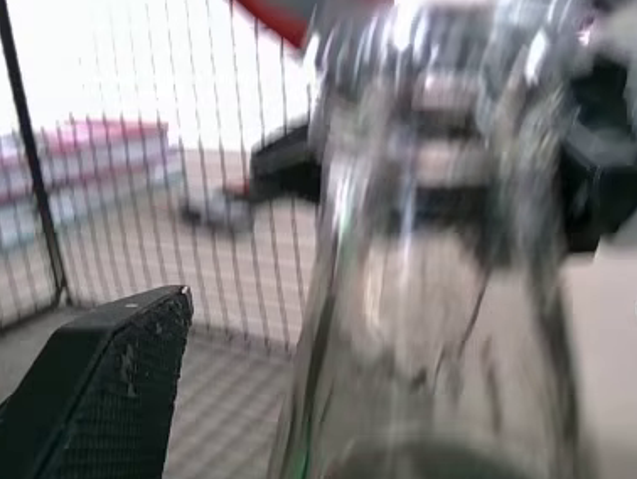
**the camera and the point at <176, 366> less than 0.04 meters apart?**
no

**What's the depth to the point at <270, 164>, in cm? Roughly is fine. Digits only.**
18

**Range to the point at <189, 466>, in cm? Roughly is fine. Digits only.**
26

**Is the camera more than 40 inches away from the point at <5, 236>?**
no

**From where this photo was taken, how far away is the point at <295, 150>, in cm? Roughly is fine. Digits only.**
18

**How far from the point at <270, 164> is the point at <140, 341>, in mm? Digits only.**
103

